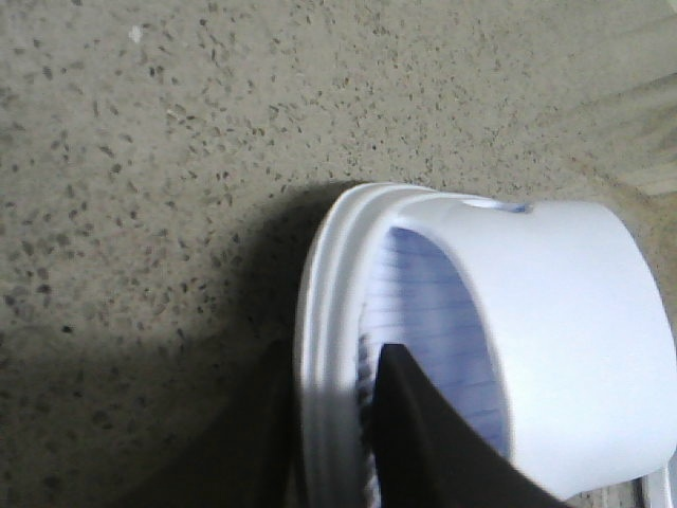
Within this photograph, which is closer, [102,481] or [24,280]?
[102,481]

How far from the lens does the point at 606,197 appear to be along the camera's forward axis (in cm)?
34.1

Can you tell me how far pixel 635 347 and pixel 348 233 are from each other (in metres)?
0.08

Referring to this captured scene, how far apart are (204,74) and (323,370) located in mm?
84

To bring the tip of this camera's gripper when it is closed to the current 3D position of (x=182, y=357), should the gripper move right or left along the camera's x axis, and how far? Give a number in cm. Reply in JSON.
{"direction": "left", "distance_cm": 3.6}

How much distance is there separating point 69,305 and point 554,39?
1.038 feet

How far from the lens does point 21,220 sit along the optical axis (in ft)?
0.34

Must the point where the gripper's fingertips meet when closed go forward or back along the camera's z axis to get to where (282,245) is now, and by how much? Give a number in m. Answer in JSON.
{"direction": "forward", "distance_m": 0.030}

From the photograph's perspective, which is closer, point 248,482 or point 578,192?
point 248,482

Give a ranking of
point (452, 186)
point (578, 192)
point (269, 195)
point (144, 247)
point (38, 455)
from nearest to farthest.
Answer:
point (38, 455) < point (144, 247) < point (269, 195) < point (452, 186) < point (578, 192)

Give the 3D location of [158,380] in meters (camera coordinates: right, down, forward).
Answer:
(-0.040, 0.032, 0.115)

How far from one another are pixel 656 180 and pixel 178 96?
1.396 ft

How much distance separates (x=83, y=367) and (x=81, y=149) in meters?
0.05

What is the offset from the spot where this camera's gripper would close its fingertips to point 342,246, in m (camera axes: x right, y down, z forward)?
(0.001, -0.030, 0.003)

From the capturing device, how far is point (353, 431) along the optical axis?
101mm

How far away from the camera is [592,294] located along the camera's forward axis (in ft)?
0.47

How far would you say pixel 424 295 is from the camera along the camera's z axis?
0.425 feet

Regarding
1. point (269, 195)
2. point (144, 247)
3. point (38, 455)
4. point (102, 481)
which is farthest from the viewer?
point (269, 195)

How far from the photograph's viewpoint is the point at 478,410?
86 mm

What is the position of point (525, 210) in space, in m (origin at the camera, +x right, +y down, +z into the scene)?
(0.058, -0.007, 0.163)

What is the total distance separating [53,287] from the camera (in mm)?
104

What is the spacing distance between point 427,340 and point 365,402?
1.03 inches

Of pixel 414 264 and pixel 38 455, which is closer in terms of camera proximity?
pixel 38 455

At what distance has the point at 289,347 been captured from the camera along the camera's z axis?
108 mm

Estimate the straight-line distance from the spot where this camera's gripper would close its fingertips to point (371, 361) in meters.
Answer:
0.009

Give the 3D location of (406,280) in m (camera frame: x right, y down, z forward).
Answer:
(0.017, 0.012, 0.131)

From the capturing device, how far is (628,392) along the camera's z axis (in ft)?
0.43
